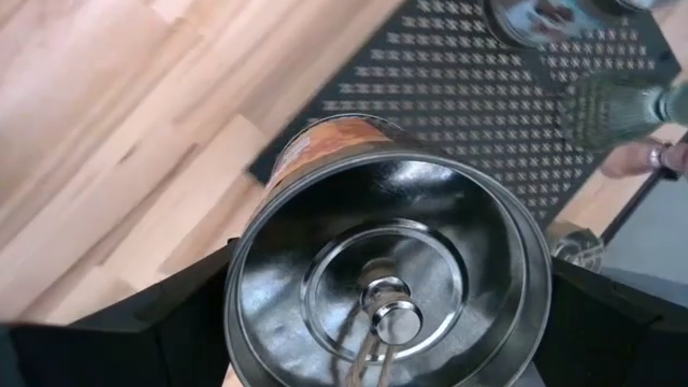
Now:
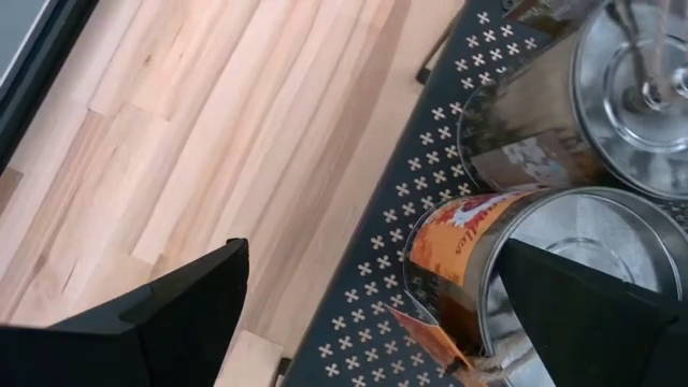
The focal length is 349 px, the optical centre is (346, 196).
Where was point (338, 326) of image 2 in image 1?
[362, 73]
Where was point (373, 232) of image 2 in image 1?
[409, 13]
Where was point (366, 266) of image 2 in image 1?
[396, 36]
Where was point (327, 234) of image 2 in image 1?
[333, 57]
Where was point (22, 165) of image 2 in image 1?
out of view
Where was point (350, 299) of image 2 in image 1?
[378, 57]
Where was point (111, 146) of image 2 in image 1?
out of view
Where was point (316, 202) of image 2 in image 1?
[333, 26]
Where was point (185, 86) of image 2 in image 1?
out of view
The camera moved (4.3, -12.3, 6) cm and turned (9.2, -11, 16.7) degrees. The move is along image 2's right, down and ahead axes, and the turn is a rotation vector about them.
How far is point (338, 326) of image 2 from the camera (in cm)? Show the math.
Same point in image 1: (362, 73)
Lens distortion: small
Without the rotation = (362, 73) rotated by (-9.2, 11, -16.7) degrees = (400, 122)
Shift in y = 122 - 326 = -204 px
Pixels from centre = 122 - 196 = -74 px
Depth = (focal length * move down - pixels from centre * move ahead) / shift = (349 * (-12.3) - (-74) * 6) / (-204) = (-4292.7 - (-444)) / (-204) = -3848.7 / (-204) = 18.9 cm
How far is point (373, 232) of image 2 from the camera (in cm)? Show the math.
Same point in image 1: (409, 13)
Lens distortion: small
Without the rotation = (409, 13) rotated by (-9.2, 11, -16.7) degrees = (426, 54)
Shift in y = 54 - 232 = -178 px
Pixels from centre = 54 - 196 = -142 px
Depth = (focal length * move down - pixels from centre * move ahead) / shift = (349 * (-12.3) - (-142) * 6) / (-178) = (-4292.7 - (-852)) / (-178) = -3440.7 / (-178) = 19.3 cm
